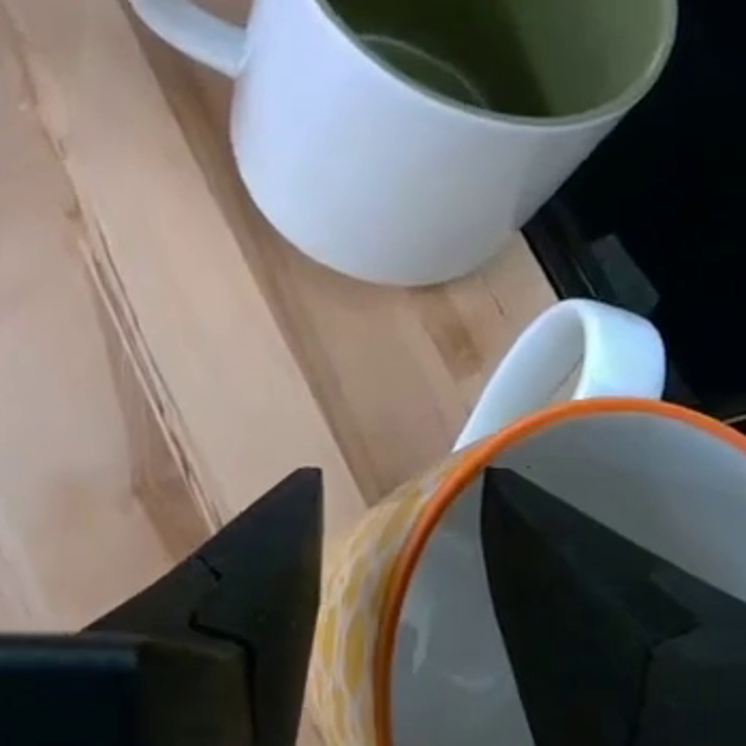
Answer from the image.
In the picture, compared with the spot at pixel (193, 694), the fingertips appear higher.
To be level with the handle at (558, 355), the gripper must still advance 4.7 centimeters.
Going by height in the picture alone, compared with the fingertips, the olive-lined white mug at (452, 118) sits higher.
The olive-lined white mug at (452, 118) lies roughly 8.3 centimeters from the fingertips.
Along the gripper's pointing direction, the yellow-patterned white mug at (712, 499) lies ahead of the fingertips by 0.7 centimeters.
